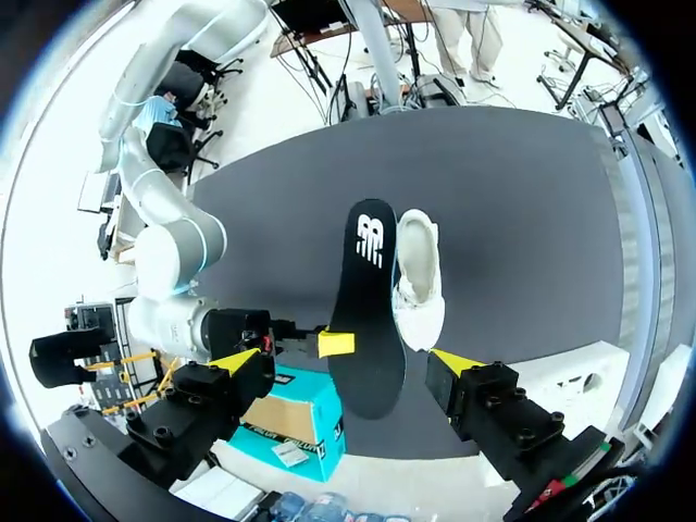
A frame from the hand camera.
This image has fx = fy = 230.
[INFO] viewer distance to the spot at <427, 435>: 0.462 metres
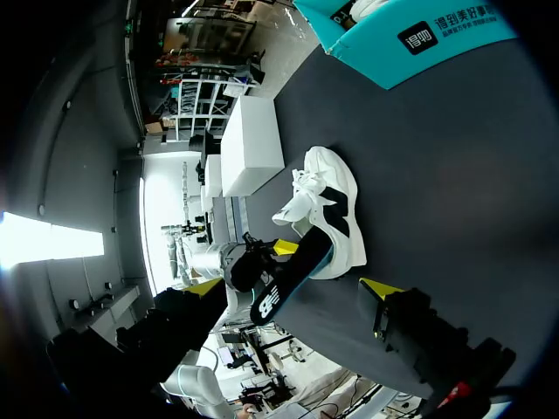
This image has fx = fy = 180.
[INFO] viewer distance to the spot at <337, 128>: 0.385 metres
